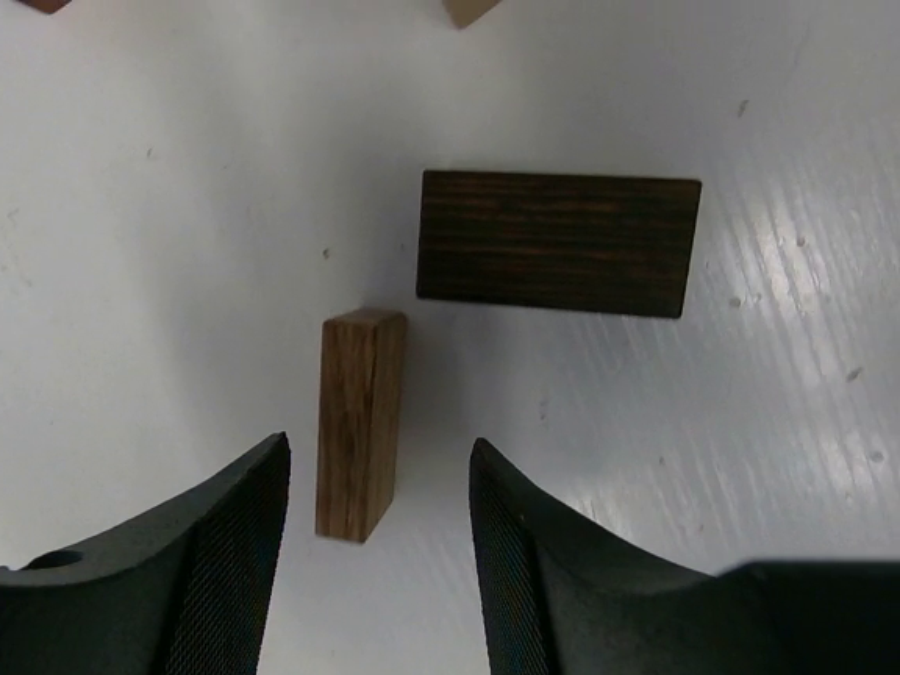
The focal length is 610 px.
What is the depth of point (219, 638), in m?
0.099
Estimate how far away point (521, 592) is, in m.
0.088
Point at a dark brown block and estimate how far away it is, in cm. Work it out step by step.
Position in the image: (533, 241)
Endpoints: (421, 231), (691, 249)
Size in pixels = sqrt((691 - 421)**2 + (249 - 231)**2) = 271 px
Actual size ~ 5.8 cm
Distance = focal length * actual size / size in pixels = 610 * 5.8 / 271 = 13.1 cm
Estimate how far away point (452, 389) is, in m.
0.177
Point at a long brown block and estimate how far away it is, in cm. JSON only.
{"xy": [363, 339], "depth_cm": 15.1}
